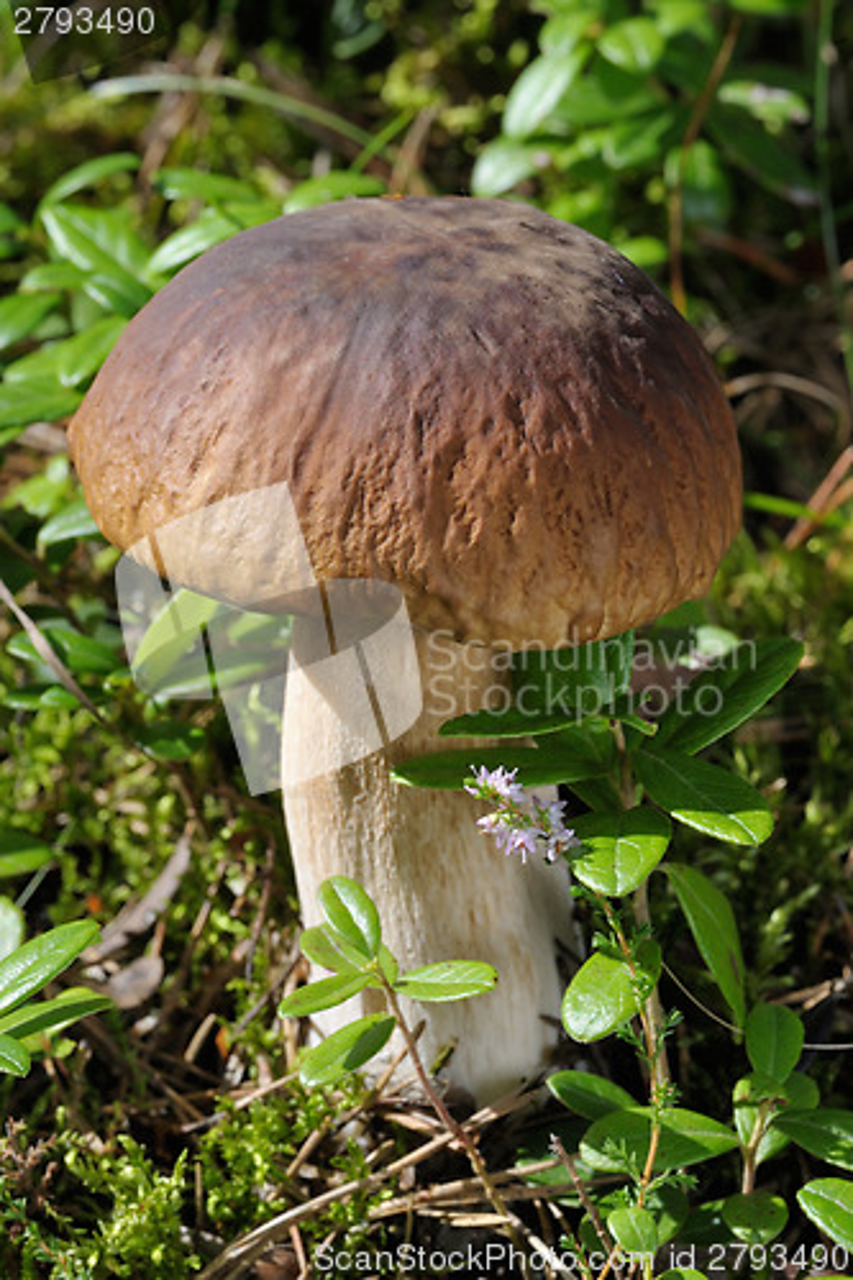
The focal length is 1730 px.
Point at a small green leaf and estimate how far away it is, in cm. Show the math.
Location: (713, 933)
Endpoints: (680, 864), (744, 1020)
Apparent span = sqrt((744 - 680)^2 + (1020 - 864)^2) = 169 px
Physical span: about 2.4 cm
Depth = focal length * physical span / apparent span = 1730 * 2.4 / 169 = 24.6 cm
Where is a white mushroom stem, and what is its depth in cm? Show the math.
Location: (434, 881)
Endpoints: (311, 697), (516, 1081)
Apparent span = sqrt((516 - 311)^2 + (1081 - 697)^2) = 435 px
Physical span: about 6.7 cm
Depth = focal length * physical span / apparent span = 1730 * 6.7 / 435 = 26.6 cm
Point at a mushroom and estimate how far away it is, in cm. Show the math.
Location: (431, 497)
Endpoints: (385, 206), (493, 1089)
Apparent span = sqrt((493 - 385)^2 + (1089 - 206)^2) = 890 px
Physical span: about 11.9 cm
Depth = focal length * physical span / apparent span = 1730 * 11.9 / 890 = 23.1 cm
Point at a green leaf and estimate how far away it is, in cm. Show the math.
Location: (493, 759)
Endpoints: (393, 769), (605, 764)
Apparent span = sqrt((605 - 393)^2 + (769 - 764)^2) = 212 px
Physical span: about 3.0 cm
Depth = focal length * physical span / apparent span = 1730 * 3.0 / 212 = 24.5 cm
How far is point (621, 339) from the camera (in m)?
0.237
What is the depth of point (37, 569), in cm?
31.5
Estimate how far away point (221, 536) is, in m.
0.226
